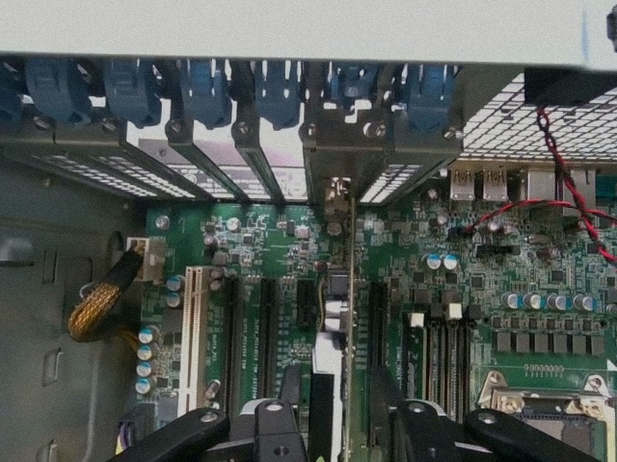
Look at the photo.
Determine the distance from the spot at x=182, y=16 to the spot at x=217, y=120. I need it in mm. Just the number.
35

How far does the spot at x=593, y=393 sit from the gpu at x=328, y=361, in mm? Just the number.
167

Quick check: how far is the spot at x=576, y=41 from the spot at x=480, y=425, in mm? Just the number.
84

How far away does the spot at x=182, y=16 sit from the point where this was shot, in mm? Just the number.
73

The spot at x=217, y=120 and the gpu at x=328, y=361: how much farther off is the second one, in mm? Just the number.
44

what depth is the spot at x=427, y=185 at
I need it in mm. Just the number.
213

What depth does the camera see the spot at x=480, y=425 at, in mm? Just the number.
88

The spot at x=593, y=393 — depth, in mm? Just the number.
210

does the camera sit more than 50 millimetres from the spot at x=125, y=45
yes

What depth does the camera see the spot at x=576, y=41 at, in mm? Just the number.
71

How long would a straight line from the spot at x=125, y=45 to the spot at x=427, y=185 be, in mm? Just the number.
174

